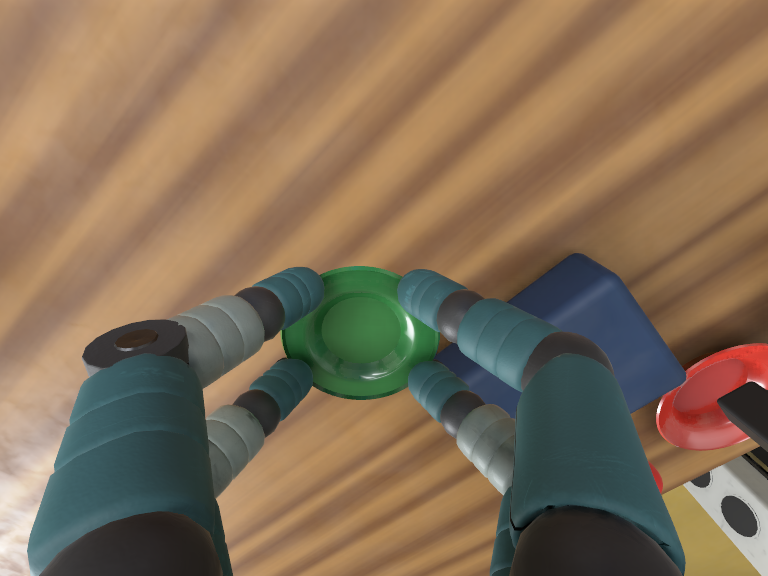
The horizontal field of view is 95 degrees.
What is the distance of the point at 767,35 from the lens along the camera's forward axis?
195 millimetres

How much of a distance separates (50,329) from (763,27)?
494mm

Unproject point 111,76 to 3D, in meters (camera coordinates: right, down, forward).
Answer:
(-0.151, -0.117, 0.194)

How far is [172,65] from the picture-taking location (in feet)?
0.632

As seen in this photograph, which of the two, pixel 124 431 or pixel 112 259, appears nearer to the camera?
pixel 124 431

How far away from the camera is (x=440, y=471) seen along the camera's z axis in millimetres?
337

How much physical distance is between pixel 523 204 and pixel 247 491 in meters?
0.357

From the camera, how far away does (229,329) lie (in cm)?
8.2

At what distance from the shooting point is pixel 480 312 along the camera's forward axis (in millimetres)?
89

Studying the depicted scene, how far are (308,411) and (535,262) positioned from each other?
219 millimetres

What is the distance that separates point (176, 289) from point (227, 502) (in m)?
0.234

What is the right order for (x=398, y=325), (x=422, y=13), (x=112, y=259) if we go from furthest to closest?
(x=112, y=259) → (x=422, y=13) → (x=398, y=325)

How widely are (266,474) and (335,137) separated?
30.5 centimetres

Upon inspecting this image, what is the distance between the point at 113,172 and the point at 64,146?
0.092 ft

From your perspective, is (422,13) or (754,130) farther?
(754,130)

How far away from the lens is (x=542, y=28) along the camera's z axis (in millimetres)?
190

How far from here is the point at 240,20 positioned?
0.185 meters

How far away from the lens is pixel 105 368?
63 mm

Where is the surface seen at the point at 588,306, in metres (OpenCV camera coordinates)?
(0.121, 0.011, 0.207)

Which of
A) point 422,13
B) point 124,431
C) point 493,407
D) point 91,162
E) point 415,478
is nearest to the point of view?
point 124,431

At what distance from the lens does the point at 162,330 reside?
0.244 feet

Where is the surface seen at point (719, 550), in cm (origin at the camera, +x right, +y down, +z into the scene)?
(187.2, 146.5, 195.2)

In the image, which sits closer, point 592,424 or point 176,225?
point 592,424
